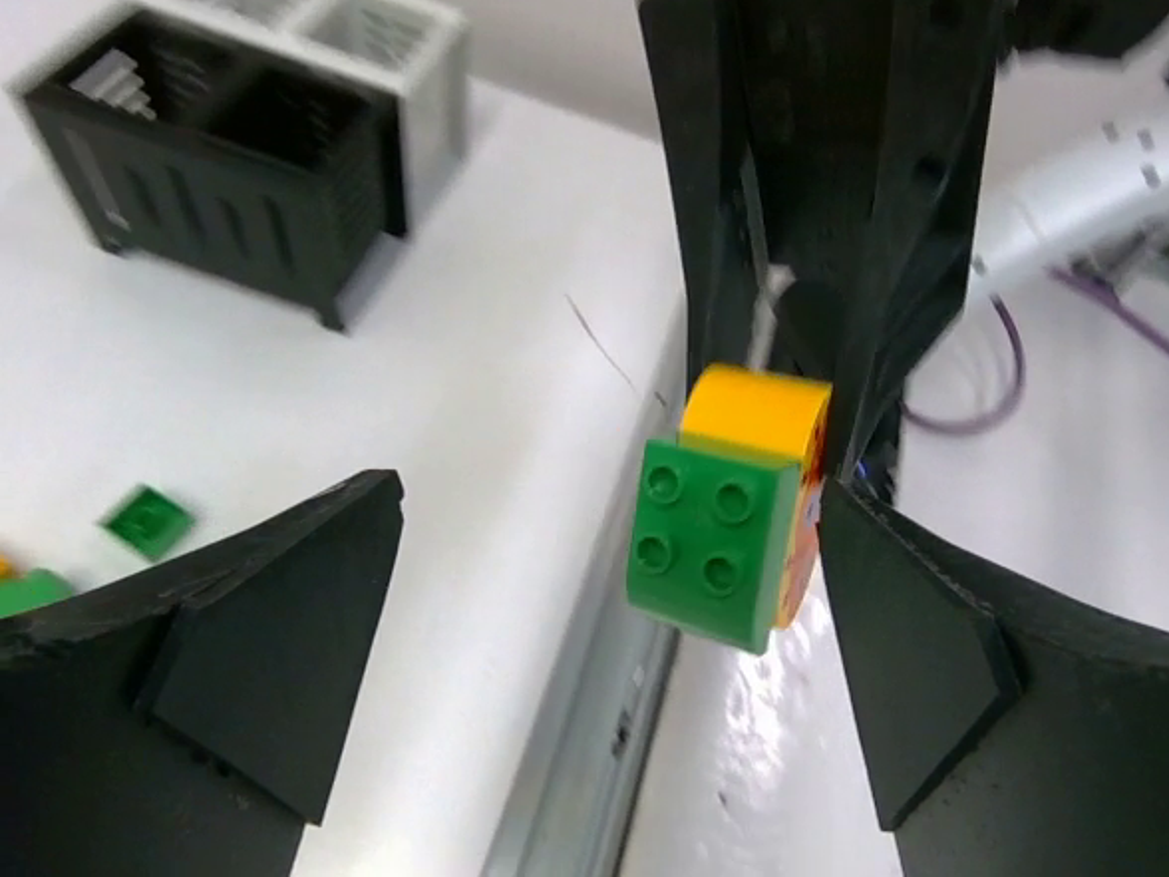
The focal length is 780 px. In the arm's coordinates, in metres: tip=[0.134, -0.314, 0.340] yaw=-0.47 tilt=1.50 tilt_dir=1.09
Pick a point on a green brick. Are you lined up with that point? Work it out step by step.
Green brick: at (712, 508)
Where the gripper would land if it went straight down: (508, 787)
Offset right in the image ≈ 0.026 m
Offset up in the image ≈ 0.008 m
Image right, in the arm's axes = (cos(yaw), sin(yaw)) = (cos(-0.47), sin(-0.47)) = (0.892, -0.453)
Image up, in the arm's axes = (-sin(yaw), cos(yaw)) = (0.453, 0.892)
Move = offset right · image right + offset up · image up = 0.026 · (0.892, -0.453) + 0.008 · (0.453, 0.892) = (0.027, -0.005) m
Goal = tip + move = (0.134, -0.314) + (0.027, -0.005) = (0.161, -0.319) m
Distance to move = √(0.027² + (-0.005)²) = 0.027 m
Lined up (within 0.02 m)? 0.027 ≥ 0.02, so no
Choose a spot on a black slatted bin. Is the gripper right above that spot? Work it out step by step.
Black slatted bin: at (205, 152)
Where the gripper would land if it went straight down: (508, 787)
Offset right in the image ≈ -0.211 m
Offset up in the image ≈ 0.300 m
Image right, in the arm's axes = (cos(yaw), sin(yaw)) = (cos(-0.47), sin(-0.47)) = (0.892, -0.453)
Image up, in the arm's axes = (-sin(yaw), cos(yaw)) = (0.453, 0.892)
Move = offset right · image right + offset up · image up = -0.211 · (0.892, -0.453) + 0.300 · (0.453, 0.892) = (-0.052, 0.363) m
Goal = tip + move = (0.134, -0.314) + (-0.052, 0.363) = (0.082, 0.049) m
Distance to move = √((-0.052)² + 0.363²) = 0.367 m
Lined up (within 0.02 m)? 0.367 ≥ 0.02, so no
